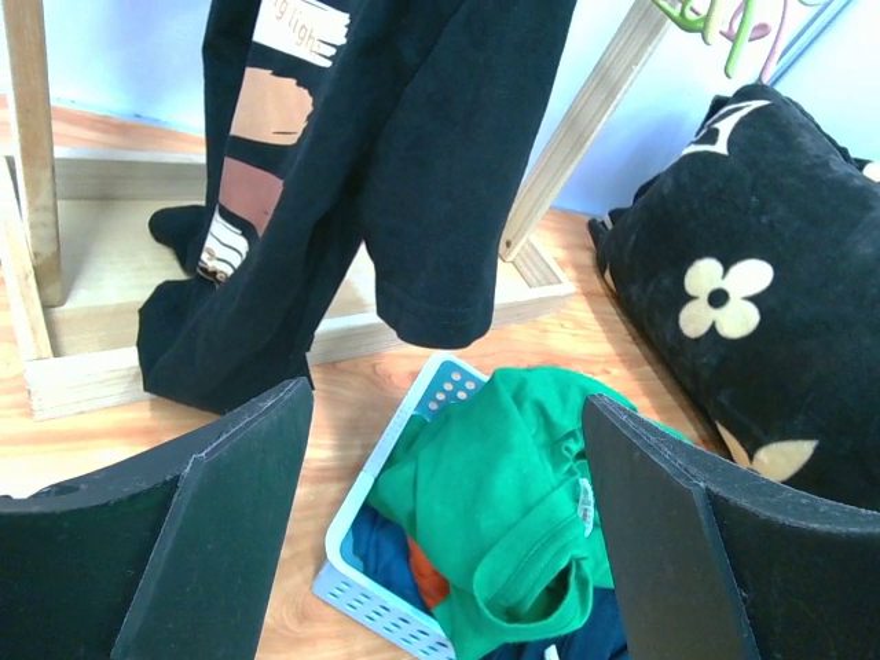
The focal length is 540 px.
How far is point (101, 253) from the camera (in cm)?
46.8
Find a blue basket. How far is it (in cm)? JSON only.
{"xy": [447, 381], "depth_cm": 48.2}
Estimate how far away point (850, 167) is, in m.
0.64
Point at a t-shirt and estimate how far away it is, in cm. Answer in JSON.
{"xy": [374, 123], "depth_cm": 24.0}
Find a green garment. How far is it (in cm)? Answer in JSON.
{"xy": [481, 481], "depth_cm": 30.9}
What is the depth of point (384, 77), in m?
0.23
